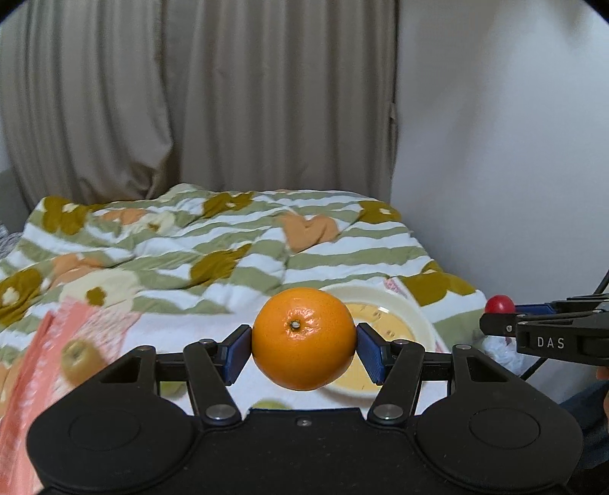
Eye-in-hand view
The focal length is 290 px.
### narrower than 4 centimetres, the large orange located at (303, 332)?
no

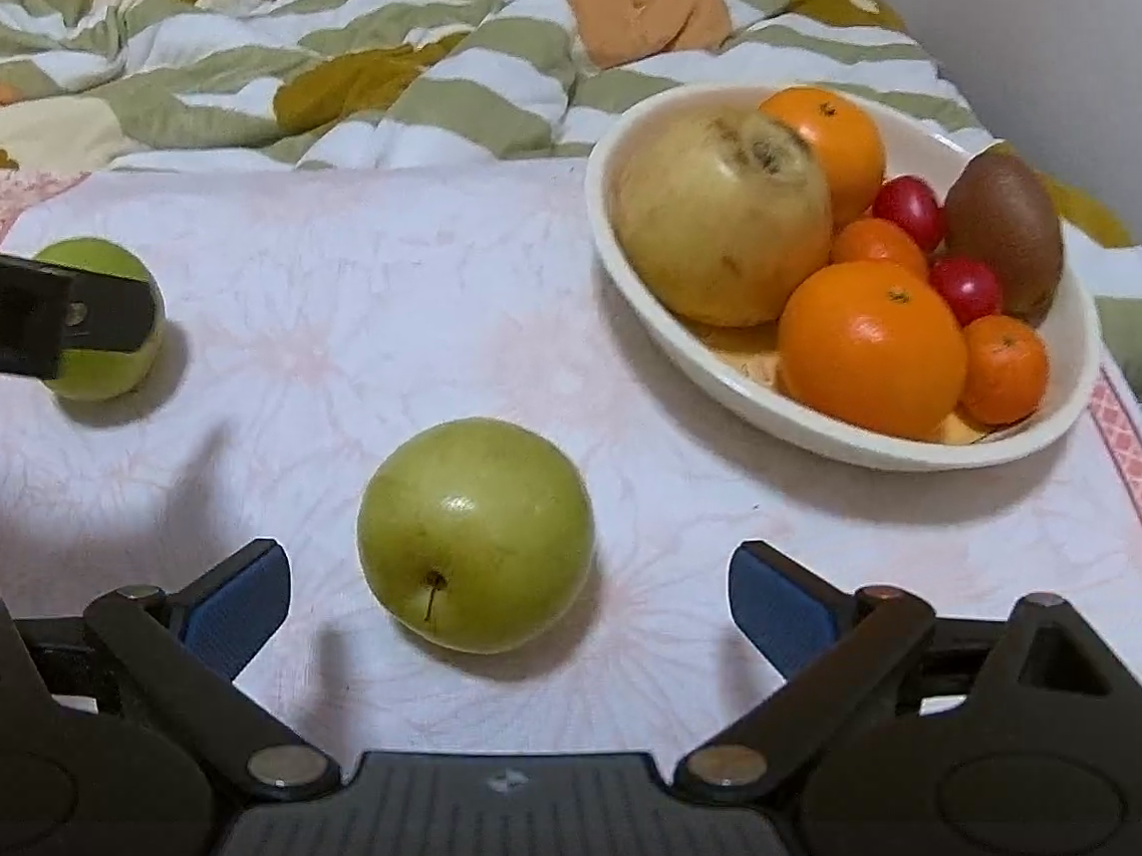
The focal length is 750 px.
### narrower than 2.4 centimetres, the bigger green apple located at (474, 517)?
no

